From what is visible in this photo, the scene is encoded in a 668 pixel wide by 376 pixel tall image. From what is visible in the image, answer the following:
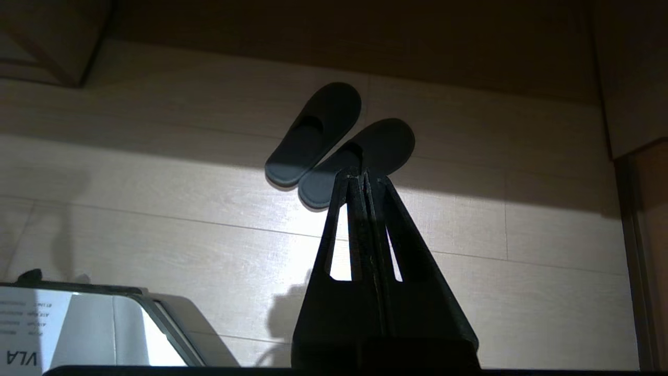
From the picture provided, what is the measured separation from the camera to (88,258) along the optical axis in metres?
0.620

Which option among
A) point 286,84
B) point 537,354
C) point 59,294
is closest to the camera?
point 59,294

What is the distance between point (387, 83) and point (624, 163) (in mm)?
540

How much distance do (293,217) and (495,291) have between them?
16.40 inches

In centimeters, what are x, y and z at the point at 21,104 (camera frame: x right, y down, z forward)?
(-65.7, -17.7, 70.2)

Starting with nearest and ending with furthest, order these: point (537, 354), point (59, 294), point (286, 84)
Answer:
point (59, 294) < point (537, 354) < point (286, 84)

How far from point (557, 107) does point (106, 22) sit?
1.061 metres

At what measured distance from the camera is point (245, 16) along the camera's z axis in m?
0.808

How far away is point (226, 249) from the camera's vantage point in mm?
640

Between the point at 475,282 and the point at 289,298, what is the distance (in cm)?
35.7

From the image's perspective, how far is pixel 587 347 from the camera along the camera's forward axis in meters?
0.625

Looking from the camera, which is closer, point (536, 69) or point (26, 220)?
point (26, 220)

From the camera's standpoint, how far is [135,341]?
366 mm

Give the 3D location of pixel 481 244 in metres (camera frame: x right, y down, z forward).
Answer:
(0.292, 0.111, 0.671)

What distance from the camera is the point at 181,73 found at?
74.8 centimetres

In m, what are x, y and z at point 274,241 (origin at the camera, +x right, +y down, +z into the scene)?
(-0.117, 0.100, 0.650)

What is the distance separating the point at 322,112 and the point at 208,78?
274mm

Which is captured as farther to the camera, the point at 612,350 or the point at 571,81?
the point at 571,81

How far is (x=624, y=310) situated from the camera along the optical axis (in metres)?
0.649

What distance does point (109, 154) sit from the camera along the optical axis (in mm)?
683

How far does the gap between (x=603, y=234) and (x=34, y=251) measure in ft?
3.662

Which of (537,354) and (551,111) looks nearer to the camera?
(537,354)

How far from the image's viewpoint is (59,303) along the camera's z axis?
1.215ft
